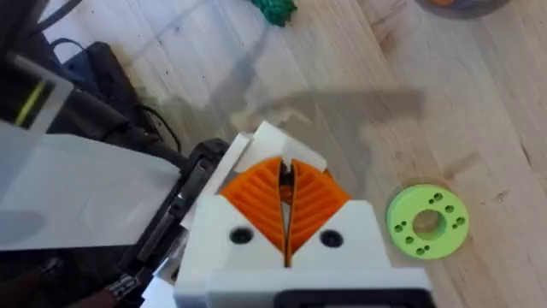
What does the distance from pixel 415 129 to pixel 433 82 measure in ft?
0.19

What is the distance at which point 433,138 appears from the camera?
1.204 ft

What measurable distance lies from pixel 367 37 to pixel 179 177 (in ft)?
0.89

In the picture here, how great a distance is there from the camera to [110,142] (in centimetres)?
21.2

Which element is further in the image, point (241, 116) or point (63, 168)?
point (241, 116)

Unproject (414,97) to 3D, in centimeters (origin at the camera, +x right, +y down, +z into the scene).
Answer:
(15.9, -6.0, 36.3)

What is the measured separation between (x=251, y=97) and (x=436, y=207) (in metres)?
0.25

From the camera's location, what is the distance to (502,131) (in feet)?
1.17

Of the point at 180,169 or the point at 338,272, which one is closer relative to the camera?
the point at 338,272

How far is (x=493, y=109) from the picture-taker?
35.4cm

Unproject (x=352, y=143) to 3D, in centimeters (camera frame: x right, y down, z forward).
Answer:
(9.1, -0.8, 38.0)

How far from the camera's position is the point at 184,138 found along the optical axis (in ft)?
1.33

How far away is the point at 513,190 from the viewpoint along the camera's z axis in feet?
1.20

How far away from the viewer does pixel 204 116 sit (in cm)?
39.8

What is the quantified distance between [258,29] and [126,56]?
0.568ft

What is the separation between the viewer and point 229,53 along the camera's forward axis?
0.38m

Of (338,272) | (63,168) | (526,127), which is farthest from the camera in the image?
(526,127)
